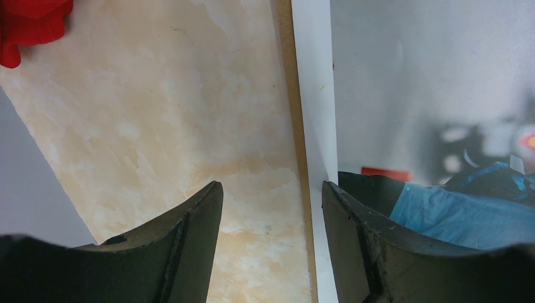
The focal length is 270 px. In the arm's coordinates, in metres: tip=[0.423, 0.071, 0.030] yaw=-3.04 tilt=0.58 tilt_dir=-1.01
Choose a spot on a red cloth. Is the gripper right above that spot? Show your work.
Red cloth: pixel (32, 26)
Where the gripper would land: (277, 179)
Error right in the image ≈ -0.118 m
Error up in the image ≈ 0.081 m
Image right, in the arm's axes = (cos(yaw), sin(yaw)) = (cos(-3.04), sin(-3.04)) = (-0.995, -0.101)
Image up, in the arm's axes = (-sin(yaw), cos(yaw)) = (0.101, -0.995)
Move = error right × image right + error up × image up = -0.118 × (-0.995, -0.101) + 0.081 × (0.101, -0.995) = (0.126, -0.069) m
New position = tip + move = (0.423, 0.071) + (0.126, -0.069) = (0.549, 0.002) m
Distance to move = √(0.126² + (-0.069)²) = 0.144 m
Lined up (within 0.02 m)? 0.144 ≥ 0.02, so no
